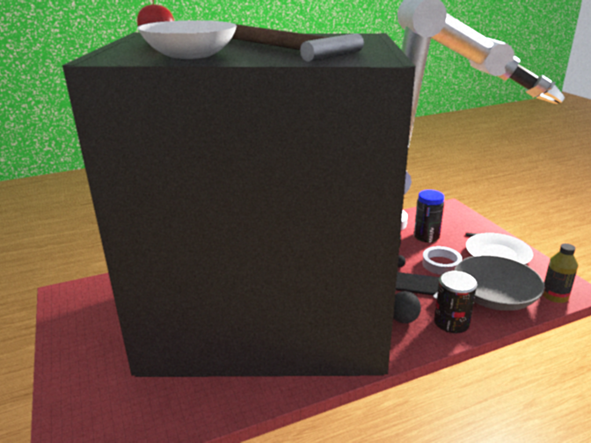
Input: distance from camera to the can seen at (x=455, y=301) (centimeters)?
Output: Approx. 100.1 cm.
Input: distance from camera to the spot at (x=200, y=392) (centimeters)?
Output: Approx. 92.2 cm.
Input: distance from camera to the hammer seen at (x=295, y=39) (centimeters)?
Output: Approx. 78.3 cm.
